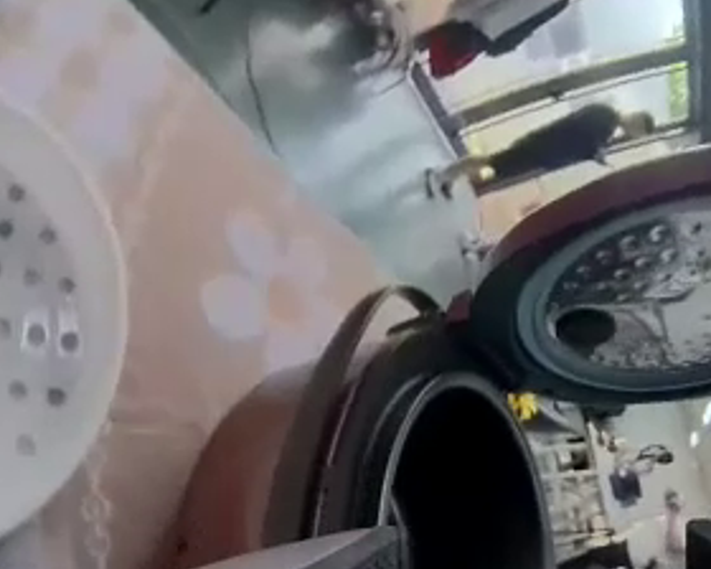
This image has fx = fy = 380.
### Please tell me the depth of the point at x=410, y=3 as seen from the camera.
2.38 meters

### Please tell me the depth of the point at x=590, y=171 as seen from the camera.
3.41 meters

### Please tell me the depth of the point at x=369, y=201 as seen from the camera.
2.19 meters

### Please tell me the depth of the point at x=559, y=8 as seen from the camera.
2.00 meters

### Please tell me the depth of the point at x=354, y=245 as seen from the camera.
0.54 meters

